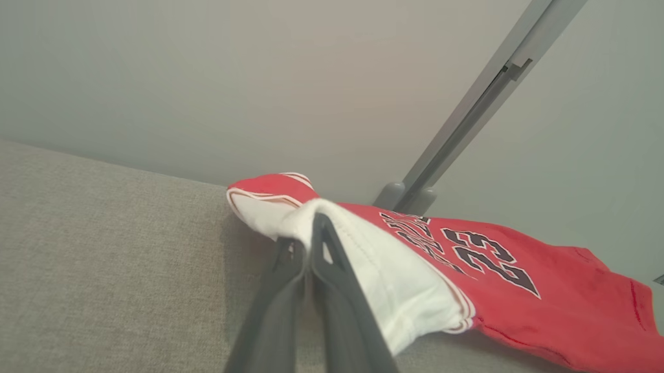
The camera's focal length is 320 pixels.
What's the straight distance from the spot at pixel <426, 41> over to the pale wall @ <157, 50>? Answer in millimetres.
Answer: about 338 mm
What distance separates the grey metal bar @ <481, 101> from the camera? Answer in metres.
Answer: about 0.505 m
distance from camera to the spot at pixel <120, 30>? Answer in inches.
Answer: about 13.7 in
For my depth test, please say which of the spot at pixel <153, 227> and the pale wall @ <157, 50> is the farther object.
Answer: the pale wall @ <157, 50>
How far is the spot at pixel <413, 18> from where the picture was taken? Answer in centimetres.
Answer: about 39.2 cm
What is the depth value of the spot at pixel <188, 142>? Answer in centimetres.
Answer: about 47.2 cm
